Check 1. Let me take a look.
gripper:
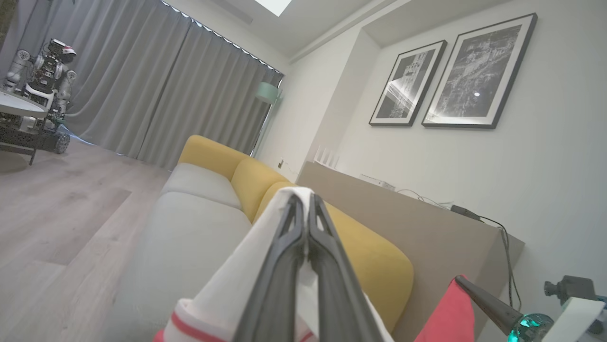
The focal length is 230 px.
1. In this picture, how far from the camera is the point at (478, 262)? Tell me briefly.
0.71 metres.
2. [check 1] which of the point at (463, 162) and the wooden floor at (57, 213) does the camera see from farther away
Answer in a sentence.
My answer is the wooden floor at (57, 213).
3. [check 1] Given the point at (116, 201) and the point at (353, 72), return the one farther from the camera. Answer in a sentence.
That's the point at (353, 72).
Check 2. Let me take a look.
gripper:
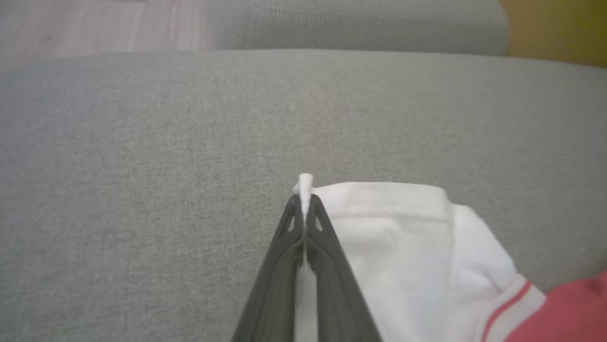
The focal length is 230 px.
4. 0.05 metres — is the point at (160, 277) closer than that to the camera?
No.
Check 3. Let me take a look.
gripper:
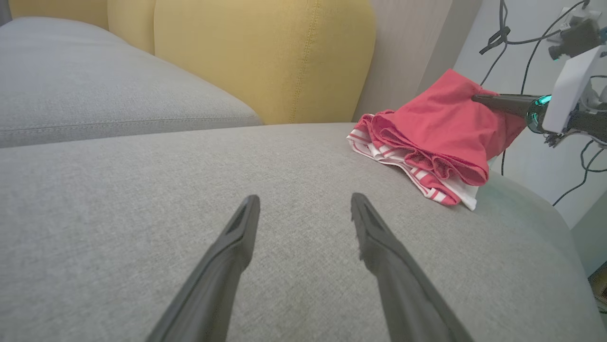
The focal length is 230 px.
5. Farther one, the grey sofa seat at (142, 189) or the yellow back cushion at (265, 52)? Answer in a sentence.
The yellow back cushion is further.
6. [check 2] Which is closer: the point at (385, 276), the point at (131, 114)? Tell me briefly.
Should be the point at (385, 276).
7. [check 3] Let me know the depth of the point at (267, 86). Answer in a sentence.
I'd say 0.64 metres.
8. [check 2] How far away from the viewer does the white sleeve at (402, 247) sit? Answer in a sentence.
It's roughly 0.12 metres from the lens.
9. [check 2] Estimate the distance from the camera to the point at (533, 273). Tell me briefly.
0.13 metres, roughly.
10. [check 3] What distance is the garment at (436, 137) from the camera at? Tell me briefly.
0.29 metres.
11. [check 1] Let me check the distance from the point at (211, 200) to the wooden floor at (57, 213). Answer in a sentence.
It comes to 0.84 metres.
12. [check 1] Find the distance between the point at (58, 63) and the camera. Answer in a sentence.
The camera is 1.83 metres from the point at (58, 63).
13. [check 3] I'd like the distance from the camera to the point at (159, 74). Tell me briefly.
Around 0.59 metres.
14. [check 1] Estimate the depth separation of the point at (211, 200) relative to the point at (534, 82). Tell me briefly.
By about 0.57 metres.
